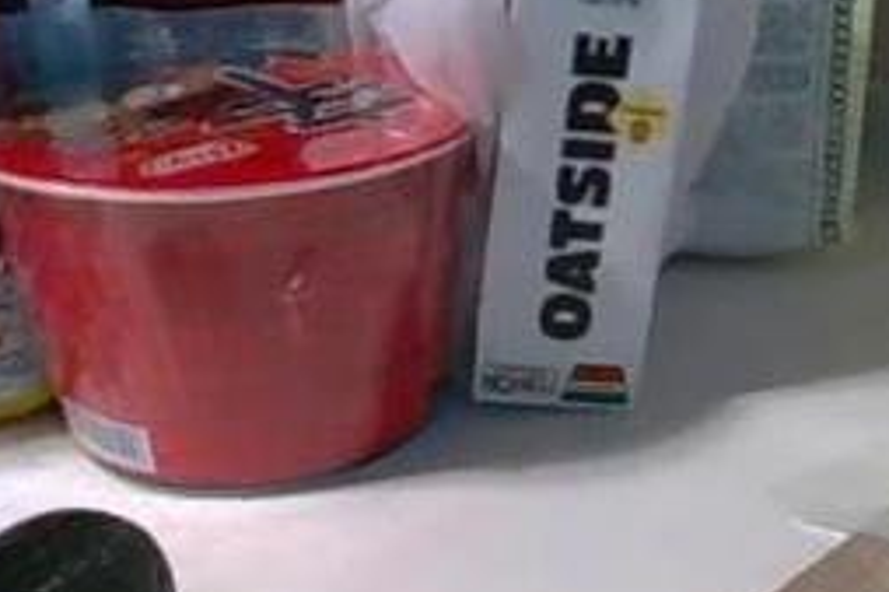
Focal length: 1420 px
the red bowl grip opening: 4.2 inches
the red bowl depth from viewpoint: 12.5 inches
